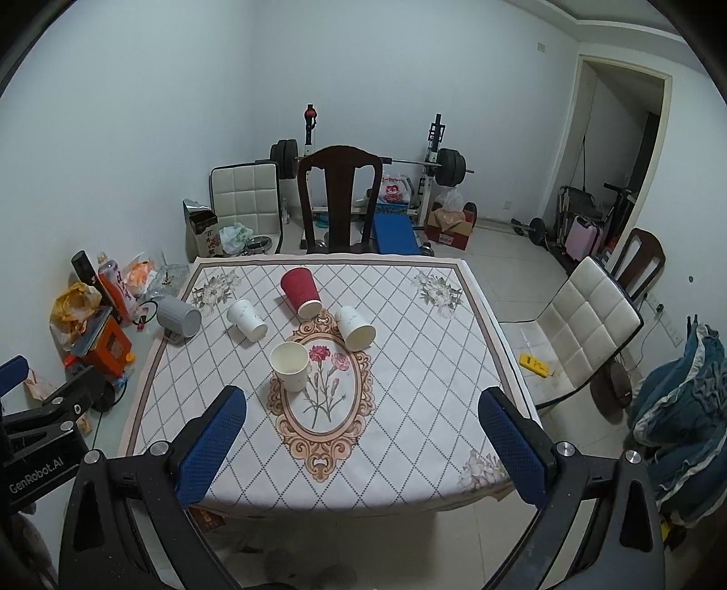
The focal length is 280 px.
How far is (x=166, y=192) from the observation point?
2.975ft

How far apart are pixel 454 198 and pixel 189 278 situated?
6.797ft

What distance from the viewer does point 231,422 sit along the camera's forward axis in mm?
100

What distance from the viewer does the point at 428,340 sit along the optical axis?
65.8 centimetres

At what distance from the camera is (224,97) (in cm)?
122.5

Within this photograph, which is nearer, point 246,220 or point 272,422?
point 272,422

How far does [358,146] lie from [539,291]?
199.5 centimetres

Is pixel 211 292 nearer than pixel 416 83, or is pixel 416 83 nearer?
pixel 211 292

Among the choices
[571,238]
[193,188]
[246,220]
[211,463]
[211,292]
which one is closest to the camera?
[211,463]

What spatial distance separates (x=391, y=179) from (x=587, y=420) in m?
2.251

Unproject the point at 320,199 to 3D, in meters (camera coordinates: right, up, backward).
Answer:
(-0.386, 1.020, -2.463)

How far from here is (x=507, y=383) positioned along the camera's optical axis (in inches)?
22.73

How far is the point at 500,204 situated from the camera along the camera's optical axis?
2605 mm

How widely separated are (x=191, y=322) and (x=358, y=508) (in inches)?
21.57

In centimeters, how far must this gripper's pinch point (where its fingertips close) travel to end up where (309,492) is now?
40.0

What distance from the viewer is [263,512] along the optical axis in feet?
1.248

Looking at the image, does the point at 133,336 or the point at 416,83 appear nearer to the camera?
the point at 133,336

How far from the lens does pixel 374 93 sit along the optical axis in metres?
1.796

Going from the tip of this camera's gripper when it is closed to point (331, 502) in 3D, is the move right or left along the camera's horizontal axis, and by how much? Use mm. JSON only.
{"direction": "left", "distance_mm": 52}

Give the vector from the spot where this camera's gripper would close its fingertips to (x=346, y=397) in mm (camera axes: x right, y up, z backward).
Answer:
(-32, -143, -413)

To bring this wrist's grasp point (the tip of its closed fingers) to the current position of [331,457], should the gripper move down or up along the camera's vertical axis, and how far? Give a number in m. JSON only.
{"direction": "down", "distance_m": 0.233}

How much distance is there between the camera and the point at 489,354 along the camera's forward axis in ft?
2.092

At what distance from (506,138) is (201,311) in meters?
2.833

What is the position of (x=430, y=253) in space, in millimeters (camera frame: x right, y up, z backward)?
(523, 416, -2063)

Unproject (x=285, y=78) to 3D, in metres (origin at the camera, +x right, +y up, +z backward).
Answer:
(-0.609, 1.848, -1.622)

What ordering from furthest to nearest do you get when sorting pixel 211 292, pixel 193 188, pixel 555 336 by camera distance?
1. pixel 193 188
2. pixel 555 336
3. pixel 211 292

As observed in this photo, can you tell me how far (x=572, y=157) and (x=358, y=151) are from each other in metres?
2.626
